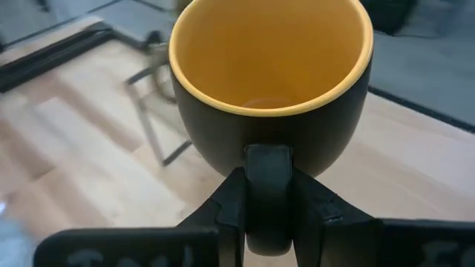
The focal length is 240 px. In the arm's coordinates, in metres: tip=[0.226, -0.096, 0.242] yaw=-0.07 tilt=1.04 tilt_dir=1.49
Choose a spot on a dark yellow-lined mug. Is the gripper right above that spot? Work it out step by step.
Dark yellow-lined mug: at (268, 56)
Going straight down, the gripper lands at: (261, 176)
Error right in the picture ~ 0.009 m
Error up in the picture ~ 0.084 m
Picture right, in the arm's axes = (cos(yaw), sin(yaw)) = (cos(-0.07), sin(-0.07)) = (0.998, -0.070)
Picture up, in the arm's axes = (-sin(yaw), cos(yaw)) = (0.070, 0.998)
Move = error right * picture right + error up * picture up = 0.009 * (0.998, -0.070) + 0.084 * (0.070, 0.998) = (0.015, 0.083) m
Goal = tip + move = (0.226, -0.096) + (0.015, 0.083) = (0.241, -0.013) m
Distance to move = sqrt(0.015**2 + 0.083**2) = 0.084 m
Lined up (within 0.02 m)? 0.084 >= 0.02, so no
